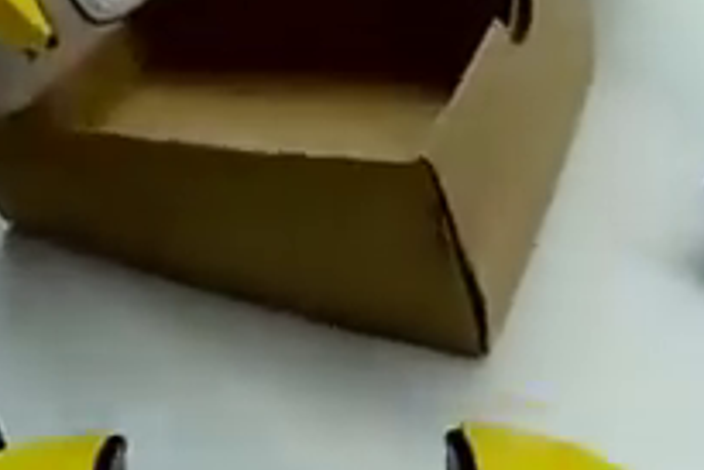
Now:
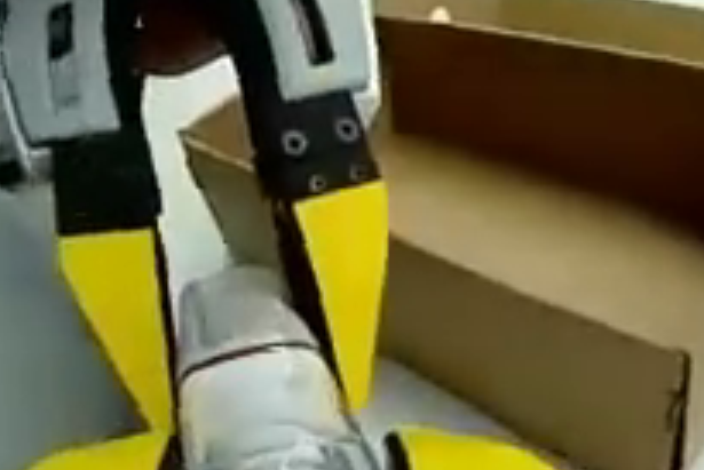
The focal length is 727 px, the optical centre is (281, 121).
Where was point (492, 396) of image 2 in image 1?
[272, 284]
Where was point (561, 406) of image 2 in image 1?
[336, 270]
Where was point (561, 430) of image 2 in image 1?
[351, 302]
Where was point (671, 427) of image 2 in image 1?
[450, 255]
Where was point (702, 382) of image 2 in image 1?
[470, 202]
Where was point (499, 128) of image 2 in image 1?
[243, 34]
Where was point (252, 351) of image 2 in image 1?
moved
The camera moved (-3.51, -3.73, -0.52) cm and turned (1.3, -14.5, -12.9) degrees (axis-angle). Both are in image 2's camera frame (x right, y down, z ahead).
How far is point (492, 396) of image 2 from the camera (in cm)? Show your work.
In image 1: (272, 284)
Lens distortion: too large to triangulate
Estimated depth ≈ 26.5 cm
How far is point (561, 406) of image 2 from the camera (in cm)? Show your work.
In image 1: (336, 270)
Lens distortion: too large to triangulate
Estimated depth ≈ 23.0 cm
